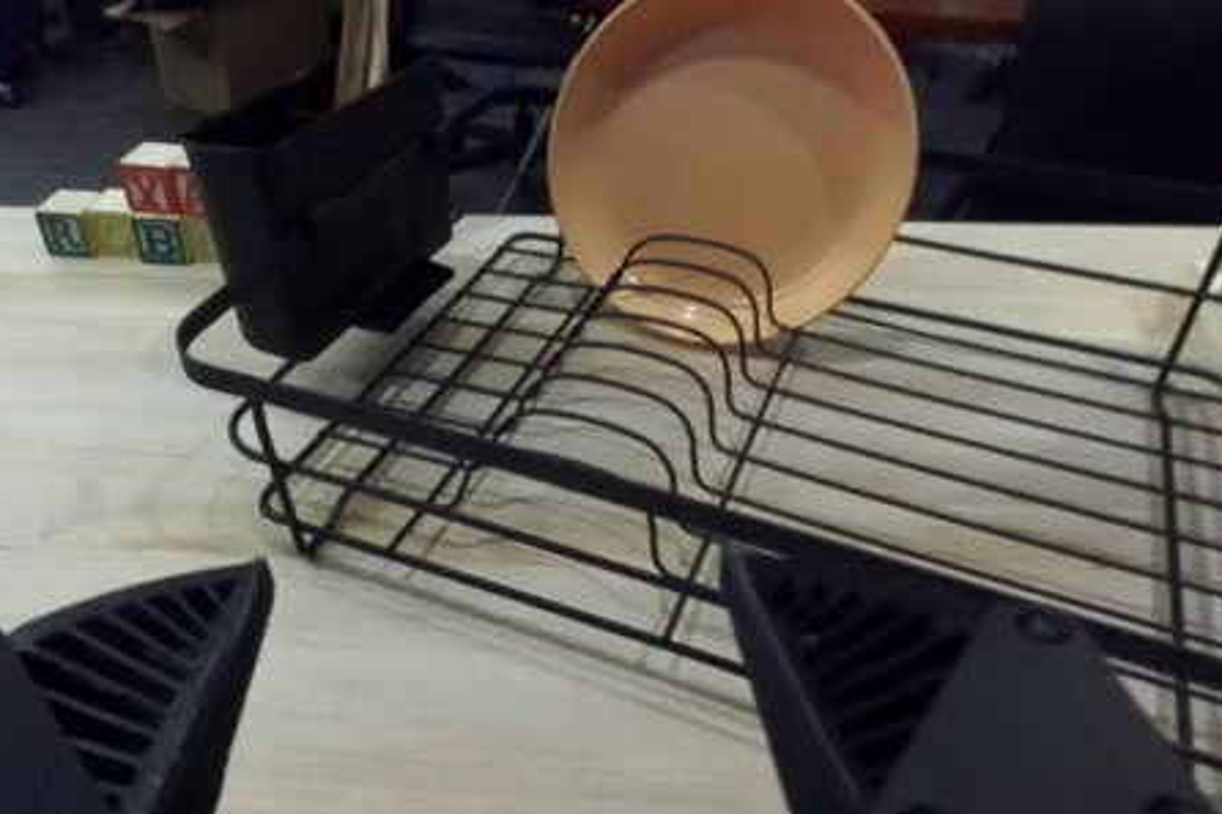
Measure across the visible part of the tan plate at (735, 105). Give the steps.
Physical span ≈ 17.6 cm
Opposite edges: (549, 171), (913, 171)
Span in pixels = 913 - 549 = 364 px
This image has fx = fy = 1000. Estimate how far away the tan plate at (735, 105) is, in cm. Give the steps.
Distance from the camera = focal length · physical span / span in pixels = 1000 · 17.6 / 364 = 48.4 cm
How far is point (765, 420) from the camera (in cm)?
47.4
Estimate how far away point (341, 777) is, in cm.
32.9
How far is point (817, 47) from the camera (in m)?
0.460
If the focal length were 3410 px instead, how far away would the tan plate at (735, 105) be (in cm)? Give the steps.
Distance from the camera = focal length · physical span / span in pixels = 3410 · 17.6 / 364 = 164.9 cm
